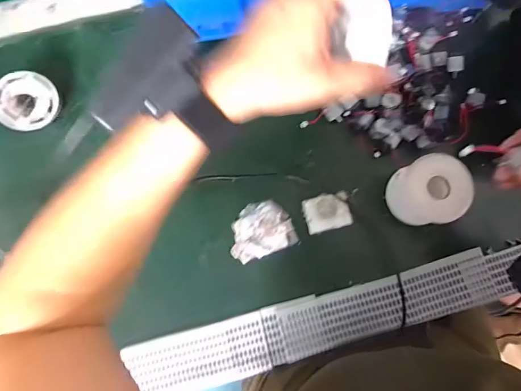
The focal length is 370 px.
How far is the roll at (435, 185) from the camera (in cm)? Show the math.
Opposite edges: (385, 192), (475, 192)
Actual size ≈ 9.1 cm
Size in the image = 475 - 385 = 90 px
Depth = focal length · actual size / size in the image = 370 · 9.1 / 90 = 37.4 cm
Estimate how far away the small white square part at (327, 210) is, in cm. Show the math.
Opposite edges: (304, 219), (349, 207)
Actual size ≈ 5.0 cm
Size in the image = √((349 - 304)² + (219 - 207)²) = 47 px
Depth = focal length · actual size / size in the image = 370 · 5.0 / 47 = 39.4 cm
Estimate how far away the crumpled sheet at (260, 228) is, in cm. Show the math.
Opposite edges: (230, 253), (294, 227)
Actual size ≈ 7.3 cm
Size in the image = √((294 - 230)² + (253 - 227)²) = 69 px
Depth = focal length · actual size / size in the image = 370 · 7.3 / 69 = 39.1 cm
